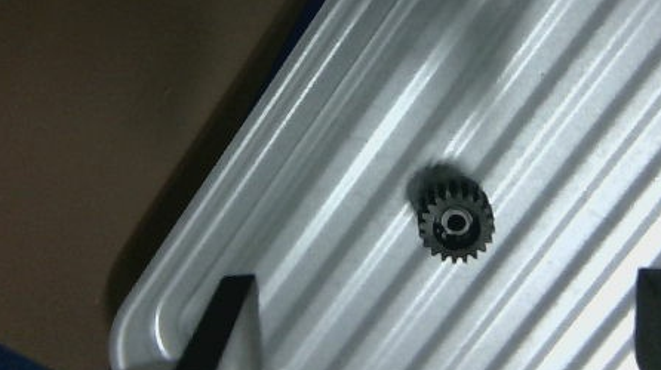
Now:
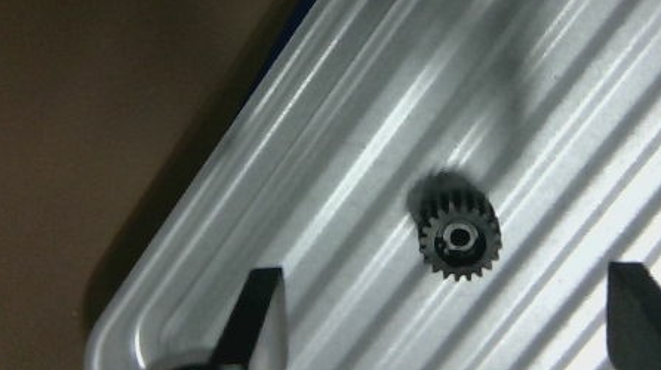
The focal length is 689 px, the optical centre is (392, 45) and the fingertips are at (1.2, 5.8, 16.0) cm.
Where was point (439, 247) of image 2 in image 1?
[437, 232]
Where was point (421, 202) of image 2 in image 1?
[420, 191]
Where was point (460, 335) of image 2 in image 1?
[458, 314]
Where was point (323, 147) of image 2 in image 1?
[329, 142]
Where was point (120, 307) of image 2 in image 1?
[141, 294]
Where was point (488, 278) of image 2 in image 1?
[482, 261]
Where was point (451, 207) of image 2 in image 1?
[447, 195]
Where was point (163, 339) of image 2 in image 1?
[181, 323]
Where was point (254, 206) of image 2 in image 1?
[265, 197]
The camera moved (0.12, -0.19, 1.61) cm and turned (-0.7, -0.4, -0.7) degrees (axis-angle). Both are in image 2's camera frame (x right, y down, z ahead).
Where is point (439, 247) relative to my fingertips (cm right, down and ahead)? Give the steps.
Match in image 1: (437, 232)
Lens distortion: small
Without the rotation = (437, 232) rotated by (0.7, 0.4, 0.7) degrees = (439, 224)
Shift in y = 224 - 247 = -23 px
Pixels from centre = 224 - 45 = 179 px
Depth = (focal length * move down - pixels from centre * move ahead) / shift = (689 * (-0.19) - 179 * 1.61) / (-23) = (-130.91 - 288.19) / (-23) = -419.1 / (-23) = 18.2 cm
Right of the camera = (x - centre x) * depth / focal length = (439 - 392) * 18.2 / 689 = 1.2 cm
Down from the camera = (y - centre y) * depth / focal length = (247 - 45) * 18.2 / 689 = 5.3 cm
Offset = (right, down, depth) - fingertips = (1.2, 5.3, 18.2) - (1.2, 5.8, 16.0) = (0.0, -0.5, 2.2) cm
Would closing now pinch that exact spot? no
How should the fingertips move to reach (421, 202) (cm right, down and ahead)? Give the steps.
Match in image 1: (420, 191)
Lens distortion: small
Without the rotation = (420, 191) rotated by (0.7, 0.4, 0.7) degrees = (423, 183)
Shift in y = 183 - 202 = -19 px
Pixels from centre = 183 - 45 = 138 px
Depth = (focal length * move down - pixels from centre * move ahead) / shift = (689 * (-0.19) - 138 * 1.61) / (-19) = (-130.91 - 222.18) / (-19) = -353.09 / (-19) = 18.6 cm
Right of the camera = (x - centre x) * depth / focal length = (421 - 392) * 18.6 / 689 = 0.8 cm
Down from the camera = (y - centre y) * depth / focal length = (202 - 45) * 18.6 / 689 = 4.2 cm
Offset = (right, down, depth) - fingertips = (0.8, 4.2, 18.6) - (1.2, 5.8, 16.0) = (-0.4, -1.6, 2.6) cm
Would closing now pinch that exact spot? no
